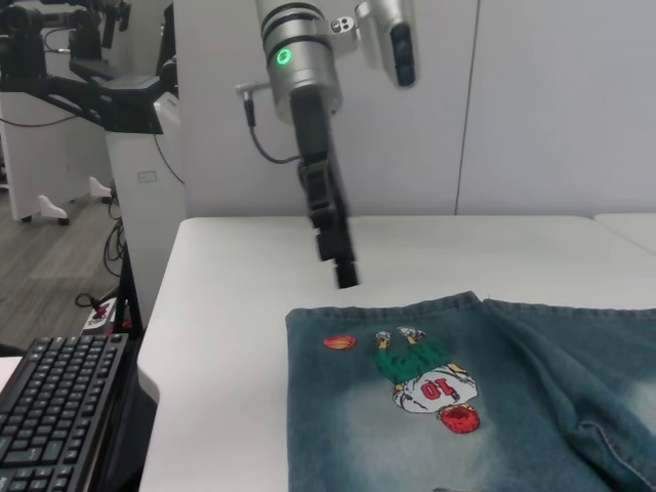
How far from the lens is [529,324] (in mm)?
588

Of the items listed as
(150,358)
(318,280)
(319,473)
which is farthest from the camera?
(318,280)

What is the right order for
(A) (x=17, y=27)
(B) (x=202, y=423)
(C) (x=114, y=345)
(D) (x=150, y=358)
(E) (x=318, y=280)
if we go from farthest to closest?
(A) (x=17, y=27), (C) (x=114, y=345), (E) (x=318, y=280), (D) (x=150, y=358), (B) (x=202, y=423)

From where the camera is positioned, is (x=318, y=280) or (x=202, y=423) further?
(x=318, y=280)

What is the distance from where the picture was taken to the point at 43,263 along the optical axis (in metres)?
2.504

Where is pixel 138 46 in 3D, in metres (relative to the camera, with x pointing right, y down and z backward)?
(-0.799, -0.826, -2.563)

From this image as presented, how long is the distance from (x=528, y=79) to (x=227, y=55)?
41.0 cm

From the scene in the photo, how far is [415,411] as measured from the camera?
0.445 meters

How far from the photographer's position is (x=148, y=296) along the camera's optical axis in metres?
1.859

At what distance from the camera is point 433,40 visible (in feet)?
2.715

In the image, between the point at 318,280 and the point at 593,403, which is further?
the point at 318,280

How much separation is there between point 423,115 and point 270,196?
0.244 metres

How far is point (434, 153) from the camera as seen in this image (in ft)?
2.904

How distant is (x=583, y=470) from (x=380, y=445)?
0.415 ft

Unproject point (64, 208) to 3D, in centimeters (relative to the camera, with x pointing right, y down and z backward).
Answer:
(-136.6, -20.1, -316.7)

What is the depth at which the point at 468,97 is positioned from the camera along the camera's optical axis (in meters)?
0.862

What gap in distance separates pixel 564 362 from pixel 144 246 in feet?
4.972

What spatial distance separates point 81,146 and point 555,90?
2898 millimetres

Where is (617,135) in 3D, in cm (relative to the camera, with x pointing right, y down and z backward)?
(40.9, -16.3, -90.6)

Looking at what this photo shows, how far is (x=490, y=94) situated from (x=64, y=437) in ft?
2.288

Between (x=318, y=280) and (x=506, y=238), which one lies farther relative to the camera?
(x=506, y=238)

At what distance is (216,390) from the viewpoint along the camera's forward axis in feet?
1.592

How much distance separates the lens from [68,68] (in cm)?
198.1
